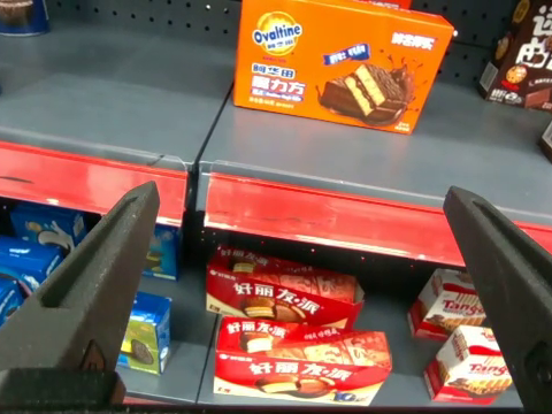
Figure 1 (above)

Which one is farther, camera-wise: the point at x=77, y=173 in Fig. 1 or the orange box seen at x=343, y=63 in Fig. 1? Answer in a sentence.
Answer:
Of the point at x=77, y=173 in Fig. 1 and the orange box seen at x=343, y=63 in Fig. 1, the more remote from the camera is the orange box seen at x=343, y=63 in Fig. 1.
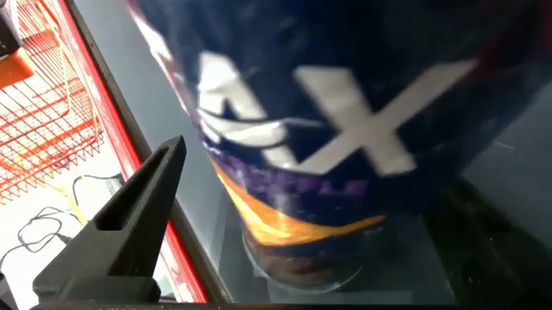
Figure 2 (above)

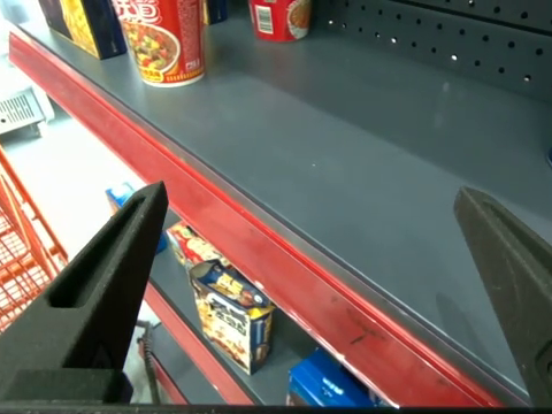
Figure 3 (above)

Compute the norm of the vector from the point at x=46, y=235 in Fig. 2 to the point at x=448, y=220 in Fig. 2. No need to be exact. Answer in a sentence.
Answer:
A straight line from the point at x=46, y=235 in Fig. 2 to the point at x=448, y=220 in Fig. 2 would be 165 centimeters long.
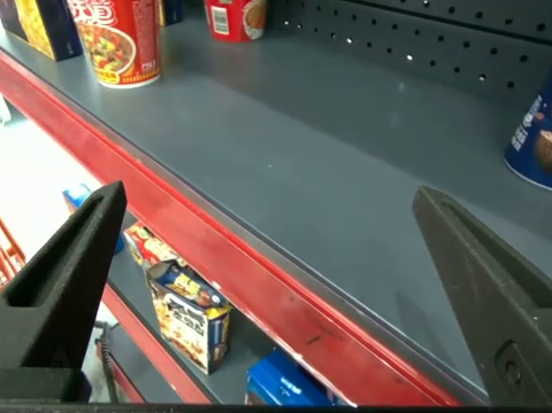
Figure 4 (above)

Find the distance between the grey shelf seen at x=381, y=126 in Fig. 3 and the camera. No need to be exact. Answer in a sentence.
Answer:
Measured from the camera, the grey shelf seen at x=381, y=126 in Fig. 3 is 34 centimeters away.
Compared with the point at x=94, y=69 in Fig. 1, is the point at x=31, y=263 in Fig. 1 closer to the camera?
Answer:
No.
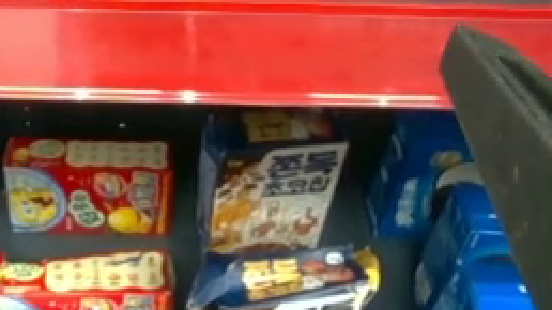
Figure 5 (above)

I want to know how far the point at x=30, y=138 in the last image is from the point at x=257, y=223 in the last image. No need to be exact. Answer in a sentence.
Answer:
A straight line from the point at x=30, y=138 in the last image to the point at x=257, y=223 in the last image would be 22 centimeters long.
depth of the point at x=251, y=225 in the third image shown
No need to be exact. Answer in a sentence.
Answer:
The distance between the lens and the point at x=251, y=225 in the third image shown is 27 centimeters.
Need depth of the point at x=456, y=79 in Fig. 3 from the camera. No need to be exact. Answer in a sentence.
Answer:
The distance between the camera and the point at x=456, y=79 in Fig. 3 comes out to 40 centimeters.
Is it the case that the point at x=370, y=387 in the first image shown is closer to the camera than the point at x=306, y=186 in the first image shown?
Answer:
No.
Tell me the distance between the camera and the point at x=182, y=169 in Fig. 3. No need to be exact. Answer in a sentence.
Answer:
The point at x=182, y=169 in Fig. 3 is at a depth of 32 centimeters.
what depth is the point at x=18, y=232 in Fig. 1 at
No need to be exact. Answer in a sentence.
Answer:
Relative to the camera, the point at x=18, y=232 in Fig. 1 sits at a depth of 60 centimeters.
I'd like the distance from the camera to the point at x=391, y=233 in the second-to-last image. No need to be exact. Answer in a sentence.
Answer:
Looking through the camera, the point at x=391, y=233 in the second-to-last image is about 26 centimeters away.
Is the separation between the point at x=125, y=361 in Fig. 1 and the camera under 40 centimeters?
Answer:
No.
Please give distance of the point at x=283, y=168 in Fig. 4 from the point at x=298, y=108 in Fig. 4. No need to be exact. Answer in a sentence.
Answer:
A string stretched from the point at x=283, y=168 in Fig. 4 to the point at x=298, y=108 in Fig. 4 would measure 9 centimeters.
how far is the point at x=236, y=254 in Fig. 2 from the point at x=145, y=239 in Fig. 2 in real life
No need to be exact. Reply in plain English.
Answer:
Straight-line distance, the point at x=145, y=239 in Fig. 2 to the point at x=236, y=254 in Fig. 2: 8 centimeters.
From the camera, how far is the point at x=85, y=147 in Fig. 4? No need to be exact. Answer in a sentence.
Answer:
The camera is separated from the point at x=85, y=147 in Fig. 4 by 35 centimeters.
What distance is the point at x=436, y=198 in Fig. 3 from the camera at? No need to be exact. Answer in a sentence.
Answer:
The depth of the point at x=436, y=198 in Fig. 3 is 27 centimeters.
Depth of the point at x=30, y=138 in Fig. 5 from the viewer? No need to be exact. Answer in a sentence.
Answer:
The point at x=30, y=138 in Fig. 5 is at a depth of 62 centimeters.
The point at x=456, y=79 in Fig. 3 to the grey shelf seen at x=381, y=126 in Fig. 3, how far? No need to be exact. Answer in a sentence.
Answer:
A string stretched from the point at x=456, y=79 in Fig. 3 to the grey shelf seen at x=381, y=126 in Fig. 3 would measure 14 centimeters.
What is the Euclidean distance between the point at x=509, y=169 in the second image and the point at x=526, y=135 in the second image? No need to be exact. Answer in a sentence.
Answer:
The point at x=526, y=135 in the second image lies at a distance from the point at x=509, y=169 in the second image of about 3 centimeters.
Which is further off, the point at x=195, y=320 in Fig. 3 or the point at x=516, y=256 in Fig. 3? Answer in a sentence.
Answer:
Seen from the camera, of the point at x=195, y=320 in Fig. 3 and the point at x=516, y=256 in Fig. 3 the further one is the point at x=195, y=320 in Fig. 3.
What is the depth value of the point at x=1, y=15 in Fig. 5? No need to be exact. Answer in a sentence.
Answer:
In camera coordinates, the point at x=1, y=15 in Fig. 5 has a depth of 25 centimeters.
